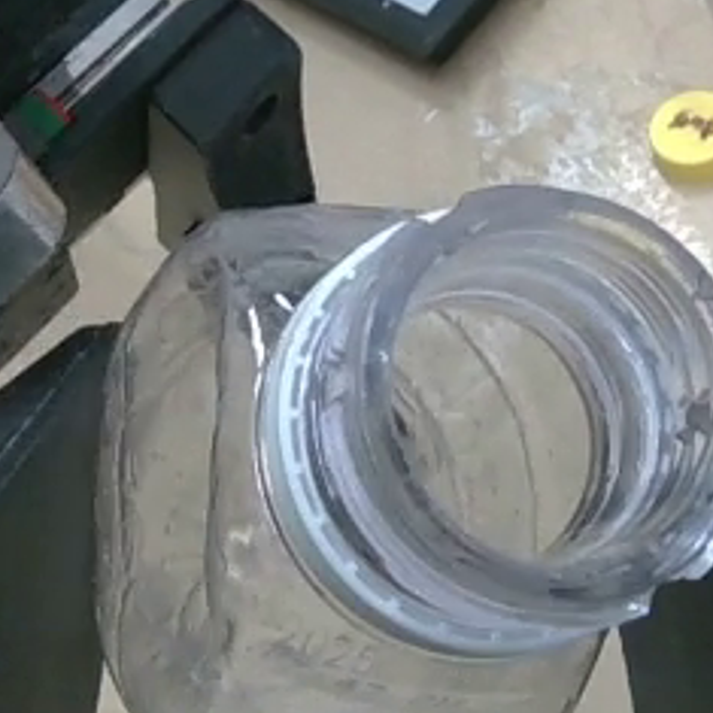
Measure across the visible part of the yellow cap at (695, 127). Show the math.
True size: about 3.2 cm
Opposite edges: (690, 91), (704, 184)
Apparent size = sqrt((704 - 690)^2 + (184 - 91)^2) = 94 px
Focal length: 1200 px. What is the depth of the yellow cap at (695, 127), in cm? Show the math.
Distance from the camera = focal length * true size / apparent size = 1200 * 3.2 / 94 = 40.9 cm
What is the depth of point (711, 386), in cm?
10.2
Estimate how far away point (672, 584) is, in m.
0.10
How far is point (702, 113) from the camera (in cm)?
38.5
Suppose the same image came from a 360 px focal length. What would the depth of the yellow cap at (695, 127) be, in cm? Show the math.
Distance from the camera = focal length * true size / apparent size = 360 * 3.2 / 94 = 12.3 cm
